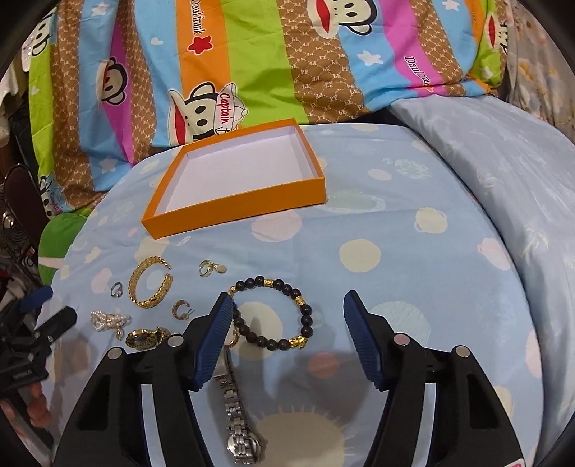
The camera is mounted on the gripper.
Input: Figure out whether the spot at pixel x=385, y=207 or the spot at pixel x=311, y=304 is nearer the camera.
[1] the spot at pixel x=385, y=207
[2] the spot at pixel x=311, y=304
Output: 2
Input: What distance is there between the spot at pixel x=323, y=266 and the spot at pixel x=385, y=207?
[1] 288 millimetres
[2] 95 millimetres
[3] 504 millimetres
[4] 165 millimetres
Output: 2
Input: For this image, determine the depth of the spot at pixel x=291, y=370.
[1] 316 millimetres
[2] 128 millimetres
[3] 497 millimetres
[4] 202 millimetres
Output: 2
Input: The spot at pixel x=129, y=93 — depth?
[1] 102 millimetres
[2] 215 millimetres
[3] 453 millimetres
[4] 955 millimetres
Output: 3
